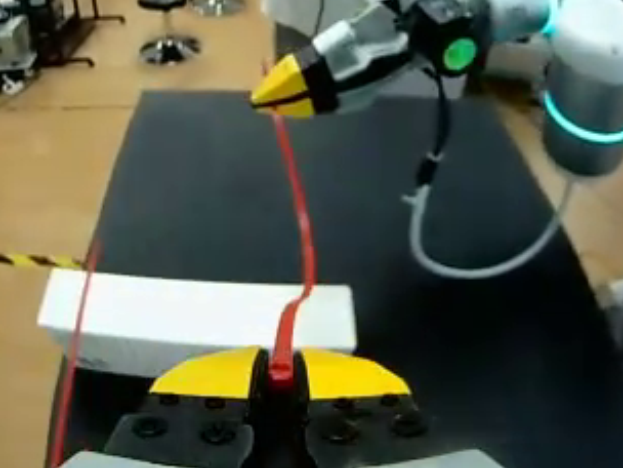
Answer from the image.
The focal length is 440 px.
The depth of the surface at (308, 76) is 33.1 centimeters.
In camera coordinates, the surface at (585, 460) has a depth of 38.8 centimeters.
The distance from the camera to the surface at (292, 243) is 55.1 centimeters.
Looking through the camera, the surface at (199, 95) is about 72.8 centimeters away.
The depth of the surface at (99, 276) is 36.4 centimeters.
